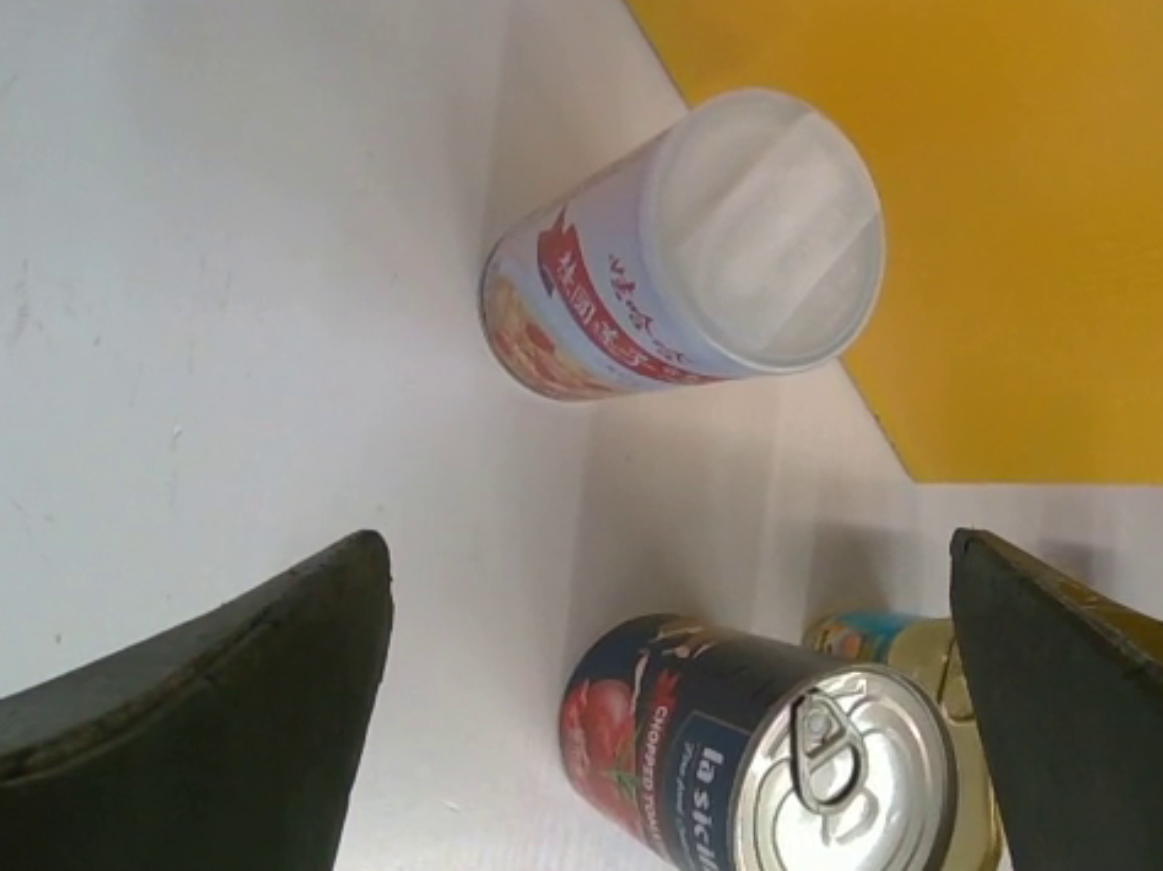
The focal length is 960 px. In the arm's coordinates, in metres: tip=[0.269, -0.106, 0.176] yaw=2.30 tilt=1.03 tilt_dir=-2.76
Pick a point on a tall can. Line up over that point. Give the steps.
Tall can: pixel (720, 256)
Going straight down, the gripper lands at: (401, 527)
Offset right in the picture ≈ 0.040 m
Offset up in the picture ≈ 0.062 m
Picture right, in the arm's axes = (cos(yaw), sin(yaw)) = (cos(2.30), sin(2.30)) = (-0.666, 0.746)
Picture up, in the arm's axes = (-sin(yaw), cos(yaw)) = (-0.746, -0.666)
Move = offset right · picture right + offset up · picture up = 0.040 · (-0.666, 0.746) + 0.062 · (-0.746, -0.666) = (-0.073, -0.011) m
New position = tip + move = (0.269, -0.106) + (-0.073, -0.011) = (0.196, -0.117) m
Length of the move = √((-0.073)² + (-0.011)²) = 0.074 m
Lined up before moving (within 0.02 m)? 0.074 ≥ 0.02, so no
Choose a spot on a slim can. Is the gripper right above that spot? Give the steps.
Slim can: pixel (916, 644)
Going straight down, the gripper lands at: (401, 527)
Offset right in the picture ≈ 0.167 m
Offset up in the picture ≈ -0.043 m
Picture right, in the arm's axes = (cos(yaw), sin(yaw)) = (cos(2.30), sin(2.30)) = (-0.666, 0.746)
Picture up, in the arm's axes = (-sin(yaw), cos(yaw)) = (-0.746, -0.666)
Move = offset right · picture right + offset up · picture up = 0.167 · (-0.666, 0.746) + (-0.043) · (-0.746, -0.666) = (-0.079, 0.153) m
New position = tip + move = (0.269, -0.106) + (-0.079, 0.153) = (0.190, 0.047) m
Length of the move = √((-0.079)² + 0.153²) = 0.172 m
Lined up (within 0.02 m)? 0.172 ≥ 0.02, so no
